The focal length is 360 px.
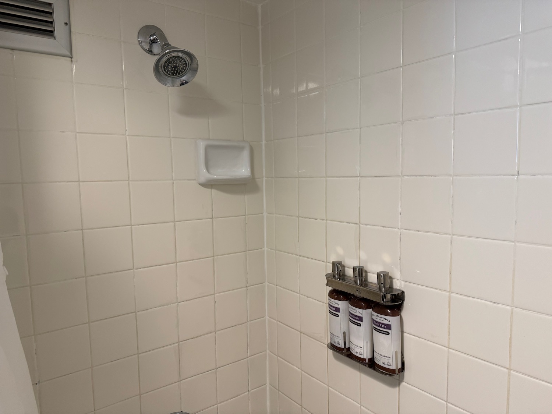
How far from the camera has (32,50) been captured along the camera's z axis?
3.40 ft

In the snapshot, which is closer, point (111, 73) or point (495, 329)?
point (495, 329)

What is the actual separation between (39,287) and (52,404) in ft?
1.22

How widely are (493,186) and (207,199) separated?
0.94 metres

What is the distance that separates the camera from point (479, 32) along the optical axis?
2.66 ft

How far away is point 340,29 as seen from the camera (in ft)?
3.74

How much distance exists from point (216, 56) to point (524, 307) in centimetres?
126

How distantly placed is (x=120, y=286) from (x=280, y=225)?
63 centimetres

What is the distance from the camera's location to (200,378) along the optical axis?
1387 mm

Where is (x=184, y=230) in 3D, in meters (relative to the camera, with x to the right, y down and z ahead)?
(-0.34, 0.09, 1.33)

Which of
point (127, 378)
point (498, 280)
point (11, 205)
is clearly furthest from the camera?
point (127, 378)

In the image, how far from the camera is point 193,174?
134cm

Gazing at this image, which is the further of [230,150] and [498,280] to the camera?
[230,150]

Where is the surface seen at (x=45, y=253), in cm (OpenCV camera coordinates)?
(-70, 14, 107)

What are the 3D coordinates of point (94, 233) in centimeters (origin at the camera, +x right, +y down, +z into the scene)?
(-59, 9, 115)

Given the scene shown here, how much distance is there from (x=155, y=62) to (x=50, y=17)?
0.32 meters

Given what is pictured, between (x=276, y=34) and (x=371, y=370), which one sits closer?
(x=371, y=370)

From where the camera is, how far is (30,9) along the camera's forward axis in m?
1.04

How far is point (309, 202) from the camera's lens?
4.29 ft

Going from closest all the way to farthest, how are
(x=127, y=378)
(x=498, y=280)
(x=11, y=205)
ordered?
(x=498, y=280) → (x=11, y=205) → (x=127, y=378)

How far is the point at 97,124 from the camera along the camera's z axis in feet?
3.75

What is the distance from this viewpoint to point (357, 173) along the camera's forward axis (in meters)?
1.12

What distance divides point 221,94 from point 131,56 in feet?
1.13
